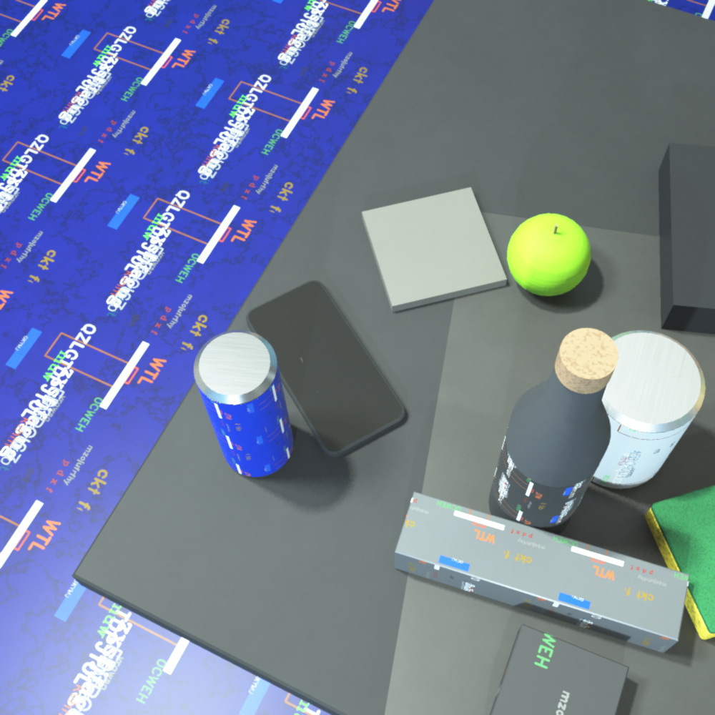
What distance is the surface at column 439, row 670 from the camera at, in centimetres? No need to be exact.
66 centimeters

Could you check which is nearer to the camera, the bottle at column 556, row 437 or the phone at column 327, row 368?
The bottle

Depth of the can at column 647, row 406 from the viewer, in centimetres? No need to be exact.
62 centimeters

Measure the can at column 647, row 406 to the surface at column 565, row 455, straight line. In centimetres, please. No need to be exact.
9 centimeters

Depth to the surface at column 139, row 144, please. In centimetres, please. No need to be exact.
199 centimeters

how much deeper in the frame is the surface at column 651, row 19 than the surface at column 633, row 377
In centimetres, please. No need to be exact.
30 centimeters

